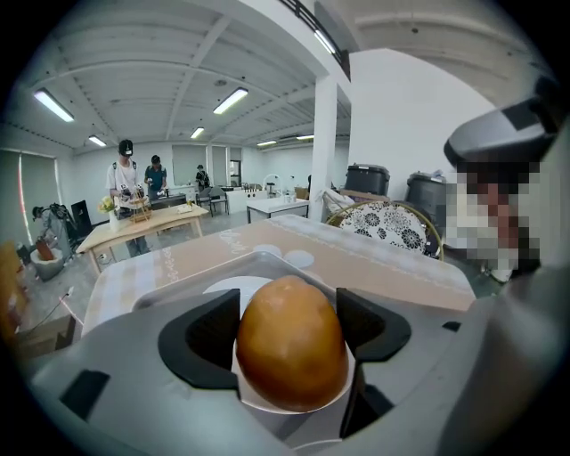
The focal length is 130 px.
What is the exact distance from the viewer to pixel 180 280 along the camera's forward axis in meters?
0.15

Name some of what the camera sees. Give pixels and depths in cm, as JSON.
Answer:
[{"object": "bread roll", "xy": [289, 351], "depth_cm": 5.6}]

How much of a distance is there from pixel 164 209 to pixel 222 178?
14.449 ft

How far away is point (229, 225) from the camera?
9.700 ft

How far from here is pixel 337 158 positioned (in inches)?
170.32

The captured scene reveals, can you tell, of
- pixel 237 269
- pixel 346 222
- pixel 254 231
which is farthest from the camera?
pixel 346 222

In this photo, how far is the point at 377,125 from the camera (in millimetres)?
1754

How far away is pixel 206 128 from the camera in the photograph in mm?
3582

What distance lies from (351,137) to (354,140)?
89mm

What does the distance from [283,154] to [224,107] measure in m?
3.42

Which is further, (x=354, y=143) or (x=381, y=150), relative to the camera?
(x=354, y=143)

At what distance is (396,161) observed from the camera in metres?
1.76

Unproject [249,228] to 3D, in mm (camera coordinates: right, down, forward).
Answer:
(-111, 5, 393)

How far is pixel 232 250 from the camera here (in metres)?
0.28

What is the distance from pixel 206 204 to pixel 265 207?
3.88m

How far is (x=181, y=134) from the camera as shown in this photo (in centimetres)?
340.2

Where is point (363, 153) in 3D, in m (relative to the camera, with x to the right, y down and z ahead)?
(1.399, -1.334, 2.077)

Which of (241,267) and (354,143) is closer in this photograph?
(241,267)
